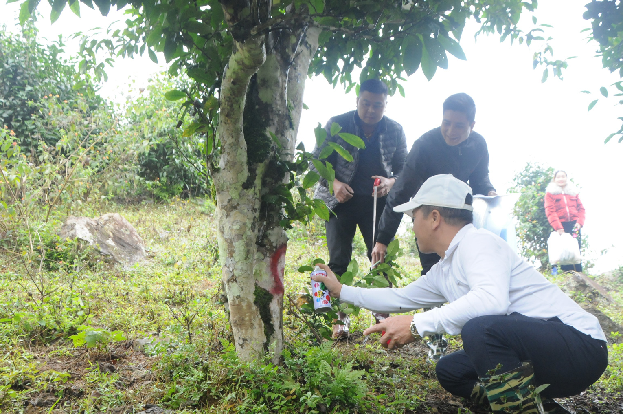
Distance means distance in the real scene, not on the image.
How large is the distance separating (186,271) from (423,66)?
12.8 ft

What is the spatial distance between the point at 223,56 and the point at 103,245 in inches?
148

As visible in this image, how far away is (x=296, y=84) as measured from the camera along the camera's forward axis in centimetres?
268

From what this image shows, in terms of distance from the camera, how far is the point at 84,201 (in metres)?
7.67

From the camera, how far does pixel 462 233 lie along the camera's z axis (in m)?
2.21

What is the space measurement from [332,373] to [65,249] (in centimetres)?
379

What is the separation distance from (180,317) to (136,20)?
2.10 m

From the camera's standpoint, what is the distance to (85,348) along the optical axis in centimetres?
278

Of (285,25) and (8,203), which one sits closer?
(285,25)

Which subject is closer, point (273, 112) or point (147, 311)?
point (273, 112)

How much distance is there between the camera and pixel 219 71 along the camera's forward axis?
219 centimetres

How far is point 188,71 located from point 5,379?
1.77 m

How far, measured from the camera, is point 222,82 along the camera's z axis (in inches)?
82.7

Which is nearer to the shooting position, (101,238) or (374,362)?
(374,362)

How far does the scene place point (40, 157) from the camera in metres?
6.43

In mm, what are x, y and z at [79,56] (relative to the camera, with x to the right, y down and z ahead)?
(-1742, -1122, 3480)

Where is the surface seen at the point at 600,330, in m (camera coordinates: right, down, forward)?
(1.34, 0.57, 2.02)

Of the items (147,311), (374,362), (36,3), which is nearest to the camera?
(36,3)

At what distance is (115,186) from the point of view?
874 cm

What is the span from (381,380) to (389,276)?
626mm

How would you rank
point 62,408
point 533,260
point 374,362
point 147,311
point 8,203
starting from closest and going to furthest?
point 62,408 → point 374,362 → point 147,311 → point 8,203 → point 533,260

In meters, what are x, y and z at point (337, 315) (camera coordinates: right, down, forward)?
(0.18, 0.74, 3.00)

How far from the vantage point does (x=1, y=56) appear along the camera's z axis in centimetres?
998
